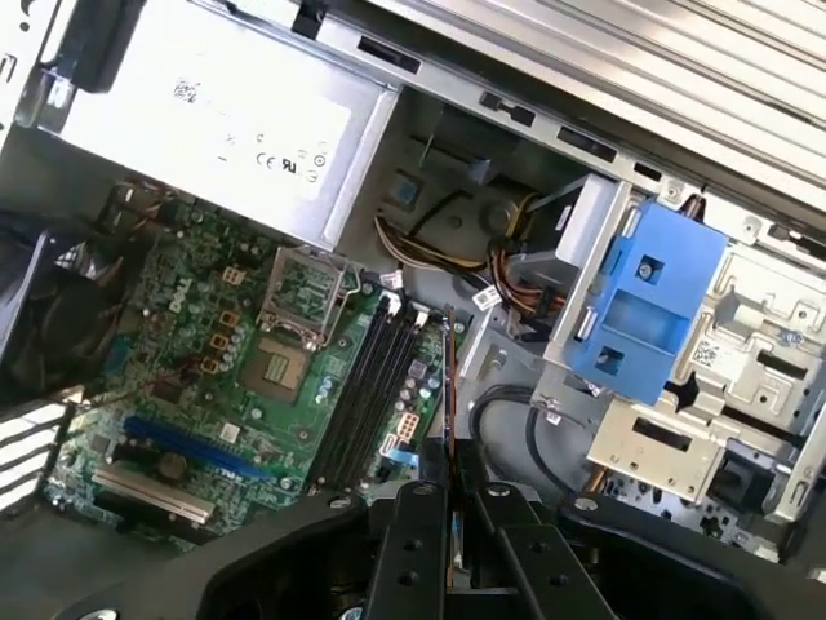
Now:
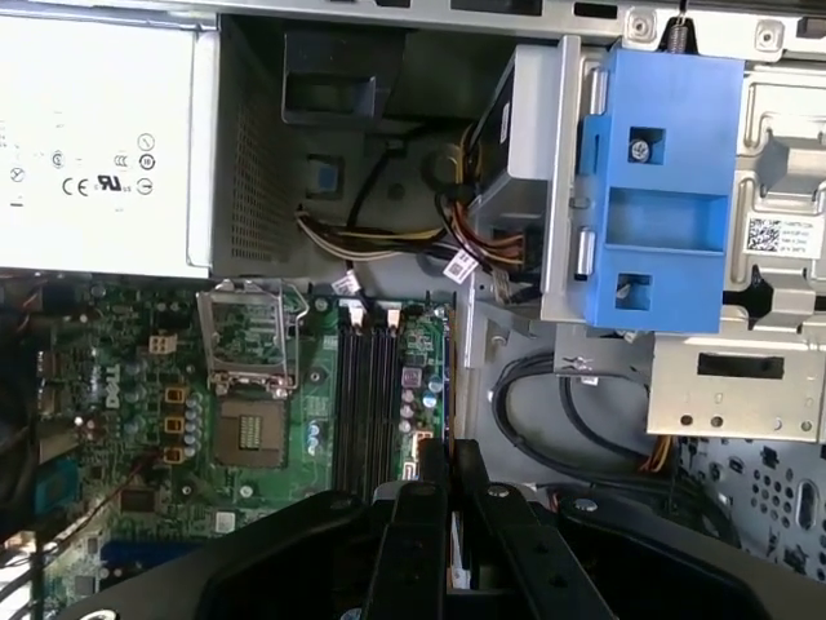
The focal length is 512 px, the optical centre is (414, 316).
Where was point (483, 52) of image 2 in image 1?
[565, 164]
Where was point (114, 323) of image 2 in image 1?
[199, 246]
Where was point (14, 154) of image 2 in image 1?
[233, 125]
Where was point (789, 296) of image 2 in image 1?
[708, 399]
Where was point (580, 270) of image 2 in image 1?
[579, 334]
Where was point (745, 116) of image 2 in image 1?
[719, 272]
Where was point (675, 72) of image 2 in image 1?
[684, 229]
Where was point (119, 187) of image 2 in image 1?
[294, 171]
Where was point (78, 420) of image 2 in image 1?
[145, 312]
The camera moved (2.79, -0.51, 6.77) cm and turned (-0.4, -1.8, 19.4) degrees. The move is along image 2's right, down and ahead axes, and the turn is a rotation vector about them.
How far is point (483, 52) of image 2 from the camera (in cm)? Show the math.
Match in image 1: (565, 164)
Lens distortion: small
Without the rotation = (565, 164) rotated by (0.4, 1.8, -19.4) degrees = (522, 114)
Disparity in y = 114 − 52 = 62 px
Pixels from centre = 114 − 316 = -202 px
Depth = (focal length × move down − pixels from centre × move ahead) / disparity = (512 × (-0.51) − (-202) × 6.77) / 62 = (-261.12 − (-1367.54)) / 62 = 1106.42 / 62 = 17.8 cm
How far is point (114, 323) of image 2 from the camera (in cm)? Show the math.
Match in image 1: (199, 246)
Lens distortion: small
Without the rotation = (199, 246) rotated by (0.4, 1.8, -19.4) degrees = (206, 315)
Disparity in x = 206 − 114 = 92 px
Pixels from centre = 206 − 414 = -208 px
Depth = (focal length × move right − pixels from centre × move ahead) / disparity = (512 × 2.79 − (-208) × 6.77) / 92 = (1428.48 − (-1408.16)) / 92 = 2836.64 / 92 = 30.8 cm
